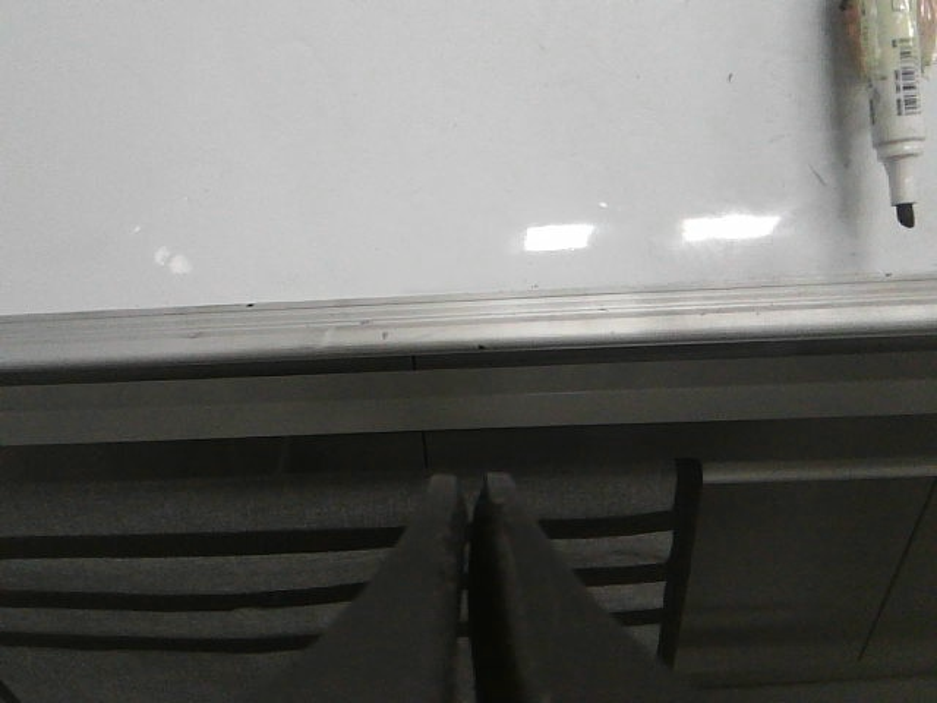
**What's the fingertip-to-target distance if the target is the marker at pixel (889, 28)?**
210 mm away.

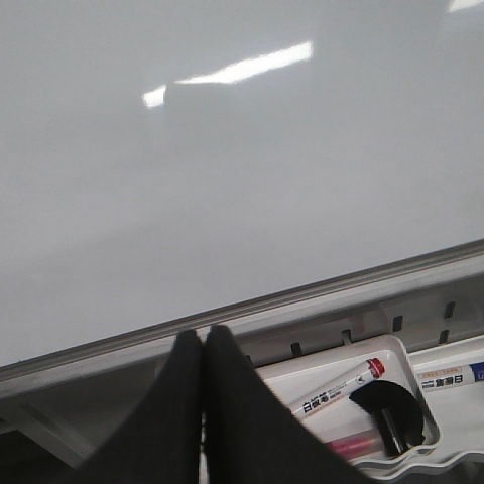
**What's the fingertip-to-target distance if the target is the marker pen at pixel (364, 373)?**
316 mm away.

